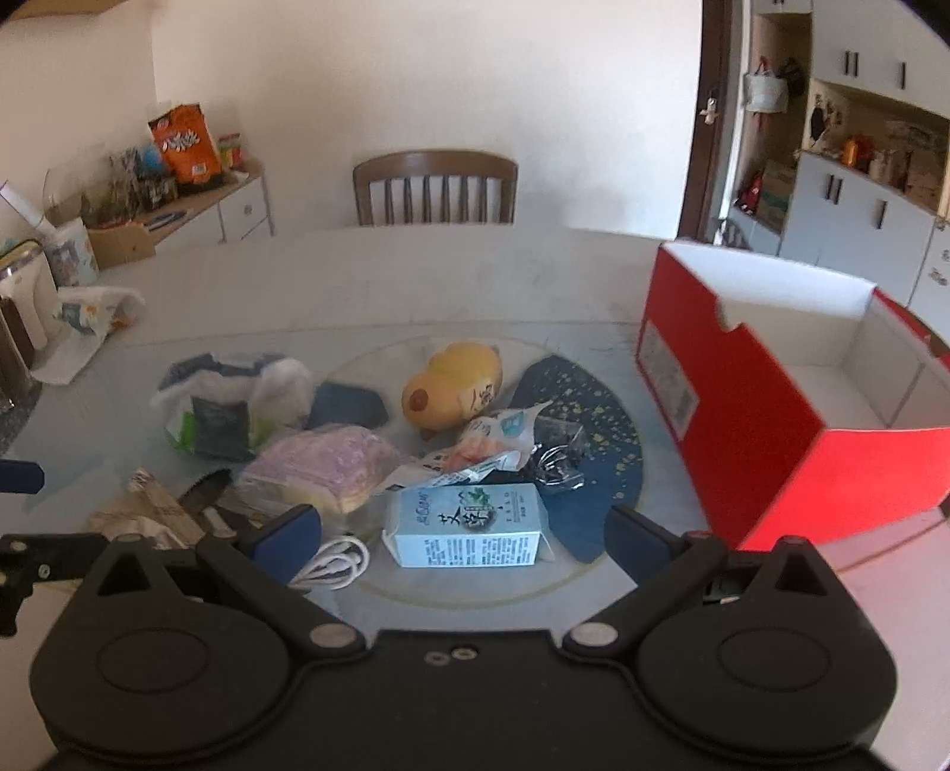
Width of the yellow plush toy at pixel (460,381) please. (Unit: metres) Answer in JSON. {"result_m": 0.045}
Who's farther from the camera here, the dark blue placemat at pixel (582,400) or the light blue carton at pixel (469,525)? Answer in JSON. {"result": "dark blue placemat"}
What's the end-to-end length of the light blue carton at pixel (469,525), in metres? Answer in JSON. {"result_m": 0.078}
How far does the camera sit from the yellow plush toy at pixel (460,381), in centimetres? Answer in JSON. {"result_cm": 26.5}
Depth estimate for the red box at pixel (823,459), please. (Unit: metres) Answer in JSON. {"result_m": 0.148}
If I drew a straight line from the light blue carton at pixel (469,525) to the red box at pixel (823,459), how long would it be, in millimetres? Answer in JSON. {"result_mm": 168}
